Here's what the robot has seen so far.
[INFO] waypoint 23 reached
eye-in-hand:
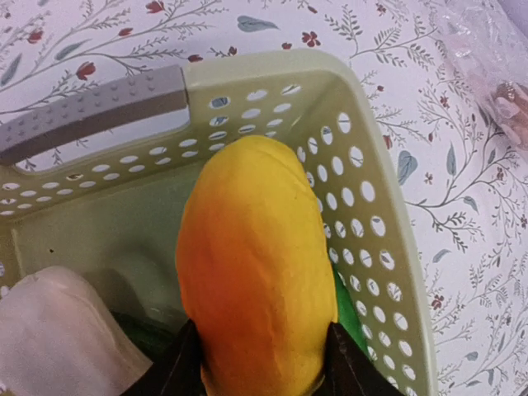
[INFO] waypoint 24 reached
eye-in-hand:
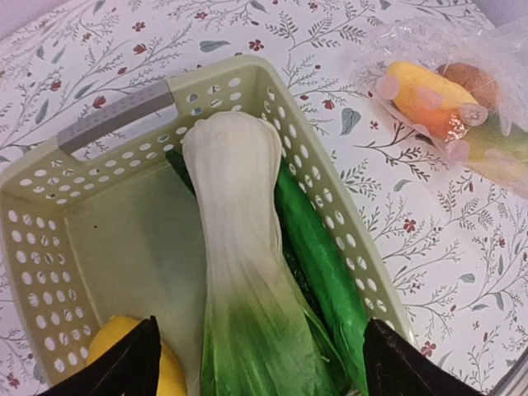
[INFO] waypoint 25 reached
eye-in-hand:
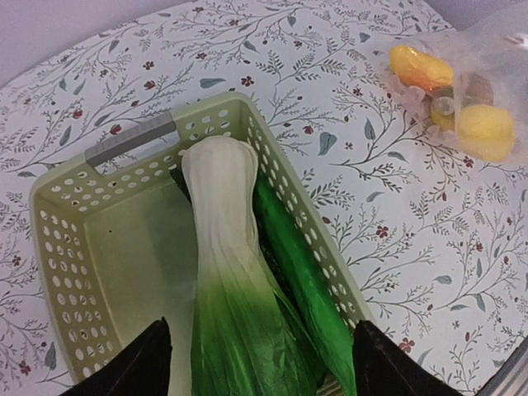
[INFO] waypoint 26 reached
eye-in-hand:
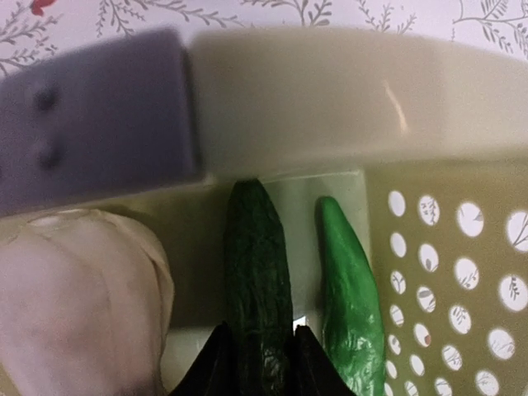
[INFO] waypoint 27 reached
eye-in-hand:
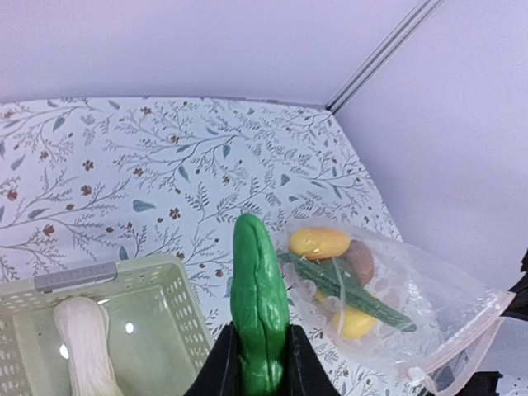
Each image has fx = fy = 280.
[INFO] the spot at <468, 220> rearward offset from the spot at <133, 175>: 6.0 in
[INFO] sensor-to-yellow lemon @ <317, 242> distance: 15.7 in
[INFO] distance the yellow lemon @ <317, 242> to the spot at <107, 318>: 11.6 in
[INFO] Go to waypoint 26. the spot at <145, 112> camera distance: 3.7 in
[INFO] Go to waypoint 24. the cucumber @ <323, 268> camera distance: 6.6 in
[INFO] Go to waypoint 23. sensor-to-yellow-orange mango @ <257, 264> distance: 3.0 in
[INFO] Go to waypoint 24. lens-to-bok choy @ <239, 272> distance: 5.7 in
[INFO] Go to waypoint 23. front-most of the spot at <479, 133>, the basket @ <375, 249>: the basket @ <375, 249>
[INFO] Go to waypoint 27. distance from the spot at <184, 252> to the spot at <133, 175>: 5.2 in
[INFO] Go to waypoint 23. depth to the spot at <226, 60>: 3.6 in
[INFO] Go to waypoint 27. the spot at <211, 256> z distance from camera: 14.4 in
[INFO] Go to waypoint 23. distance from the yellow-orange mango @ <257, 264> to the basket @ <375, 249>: 2.3 in
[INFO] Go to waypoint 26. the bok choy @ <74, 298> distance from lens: 1.9 in
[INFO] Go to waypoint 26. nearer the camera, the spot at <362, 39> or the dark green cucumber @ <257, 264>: the dark green cucumber @ <257, 264>
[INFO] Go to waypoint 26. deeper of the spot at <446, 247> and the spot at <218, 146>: the spot at <218, 146>
